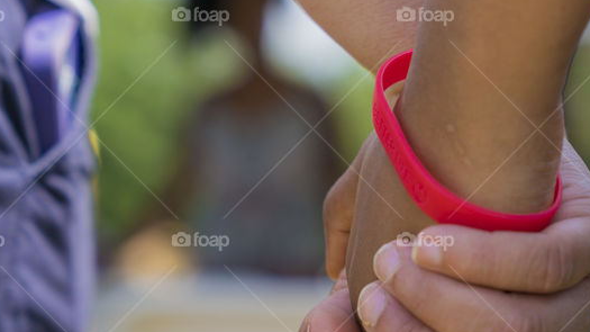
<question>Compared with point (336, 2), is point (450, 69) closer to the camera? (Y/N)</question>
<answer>Y</answer>
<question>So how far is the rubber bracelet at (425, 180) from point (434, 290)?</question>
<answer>approx. 3.5 centimeters</answer>
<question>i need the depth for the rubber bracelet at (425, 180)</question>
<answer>approx. 46.7 centimeters</answer>
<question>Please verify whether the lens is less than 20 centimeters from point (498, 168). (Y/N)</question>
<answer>N</answer>
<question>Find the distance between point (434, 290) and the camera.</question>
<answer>approx. 46.7 centimeters</answer>
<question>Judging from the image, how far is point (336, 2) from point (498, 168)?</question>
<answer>approx. 13.3 centimeters</answer>
